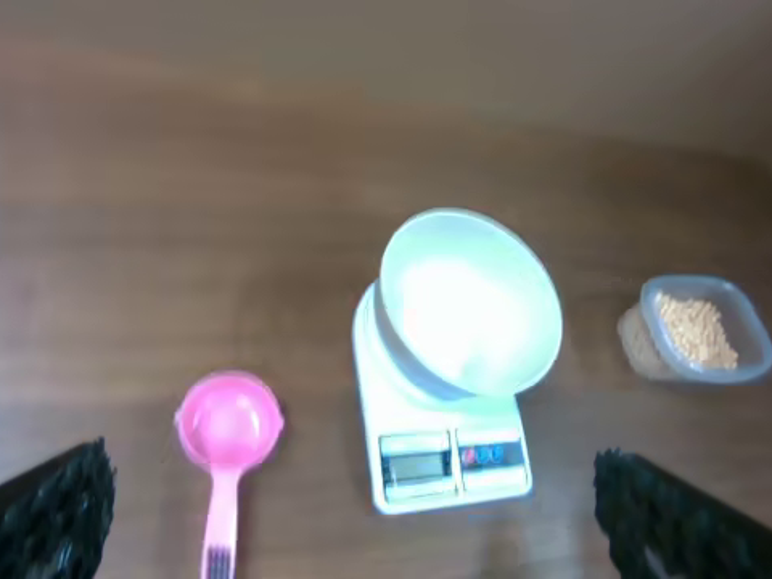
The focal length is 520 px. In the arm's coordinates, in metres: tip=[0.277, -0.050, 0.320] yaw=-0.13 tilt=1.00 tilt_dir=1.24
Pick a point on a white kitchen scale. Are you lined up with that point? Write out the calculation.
White kitchen scale: pixel (449, 457)
Going straight down, the gripper lands at: (226, 554)
Error right in the image: about 0.178 m
Error up in the image: about 0.080 m
Image right, in the arm's axes = (cos(yaw), sin(yaw)) = (cos(-0.13), sin(-0.13)) = (0.992, -0.130)
Image up, in the arm's axes = (-sin(yaw), cos(yaw)) = (0.130, 0.992)
Move = error right * image right + error up * image up = 0.178 * (0.992, -0.130) + 0.080 * (0.130, 0.992) = (0.187, 0.056) m
Goal = tip + move = (0.277, -0.050) + (0.187, 0.056) = (0.464, 0.006) m
Length of the move = sqrt(0.187^2 + 0.056^2) = 0.195 m
Lined up (within 0.02 m)? 0.195 >= 0.02, so no
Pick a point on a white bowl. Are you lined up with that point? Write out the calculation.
White bowl: pixel (470, 311)
Going straight down, the gripper lands at: (226, 554)
Error right in the image: about 0.199 m
Error up in the image: about 0.213 m
Image right, in the arm's axes = (cos(yaw), sin(yaw)) = (cos(-0.13), sin(-0.13)) = (0.992, -0.130)
Image up, in the arm's axes = (-sin(yaw), cos(yaw)) = (0.130, 0.992)
Move = error right * image right + error up * image up = 0.199 * (0.992, -0.130) + 0.213 * (0.130, 0.992) = (0.225, 0.185) m
Goal = tip + move = (0.277, -0.050) + (0.225, 0.185) = (0.502, 0.135) m
Length of the move = sqrt(0.225^2 + 0.185^2) = 0.291 m
Lined up (within 0.02 m)? 0.291 >= 0.02, so no
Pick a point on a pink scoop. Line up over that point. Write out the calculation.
Pink scoop: pixel (227, 417)
Going straight down, the gripper lands at: (226, 554)
Error right in the image: about -0.010 m
Error up in the image: about 0.100 m
Image right, in the arm's axes = (cos(yaw), sin(yaw)) = (cos(-0.13), sin(-0.13)) = (0.992, -0.130)
Image up, in the arm's axes = (-sin(yaw), cos(yaw)) = (0.130, 0.992)
Move = error right * image right + error up * image up = -0.010 * (0.992, -0.130) + 0.100 * (0.130, 0.992) = (0.003, 0.101) m
Goal = tip + move = (0.277, -0.050) + (0.003, 0.101) = (0.280, 0.051) m
Length of the move = sqrt(0.003^2 + 0.101^2) = 0.101 m
Lined up to begin with (within 0.02 m)? 0.101 >= 0.02, so no
